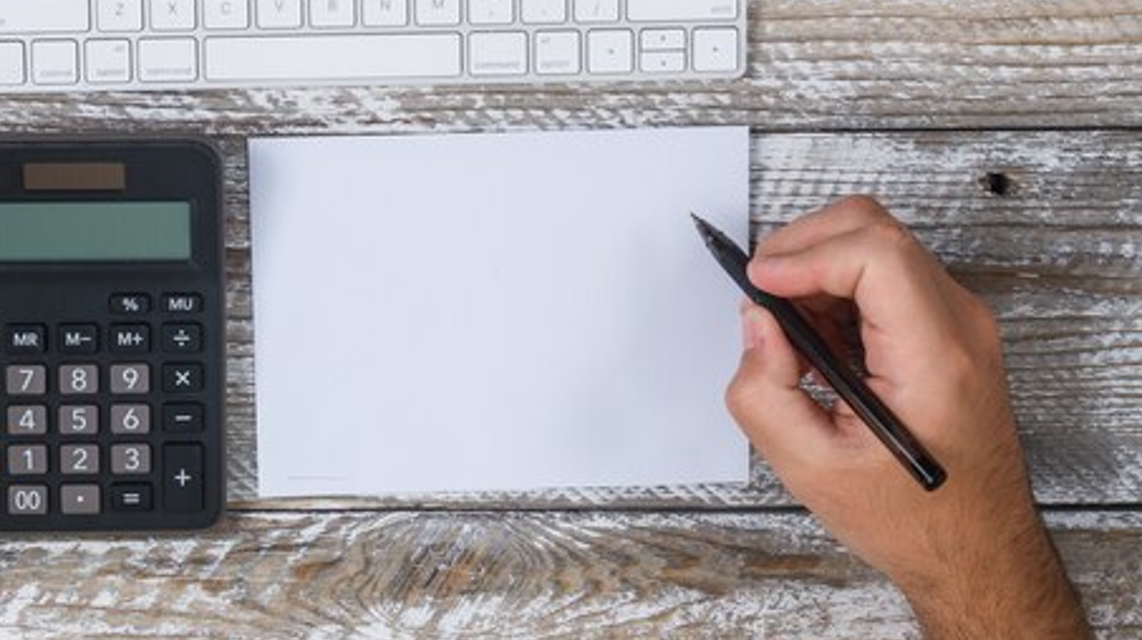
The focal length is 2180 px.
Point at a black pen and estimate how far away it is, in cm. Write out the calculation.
Pixel: (825, 361)
Opposite edges: (692, 215), (939, 487)
Span in the image = sqrt((939 - 692)^2 + (487 - 215)^2) = 367 px
Physical span ≈ 12.4 cm
Depth = focal length * physical span / span in the image = 2180 * 12.4 / 367 = 73.7 cm
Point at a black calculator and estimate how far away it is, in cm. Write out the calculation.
Pixel: (76, 333)
Opposite edges: (71, 142), (86, 530)
Span in the image = sqrt((86 - 71)^2 + (530 - 142)^2) = 388 px
Physical span ≈ 14.0 cm
Depth = focal length * physical span / span in the image = 2180 * 14.0 / 388 = 78.7 cm
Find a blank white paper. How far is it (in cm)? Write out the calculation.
Pixel: (492, 311)
Opposite edges: (255, 321), (734, 301)
Span in the image = sqrt((734 - 255)^2 + (321 - 301)^2) = 479 px
Physical span ≈ 17.5 cm
Depth = focal length * physical span / span in the image = 2180 * 17.5 / 479 = 79.6 cm
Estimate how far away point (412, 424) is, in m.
0.801
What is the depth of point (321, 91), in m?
0.794
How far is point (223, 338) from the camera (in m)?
0.787
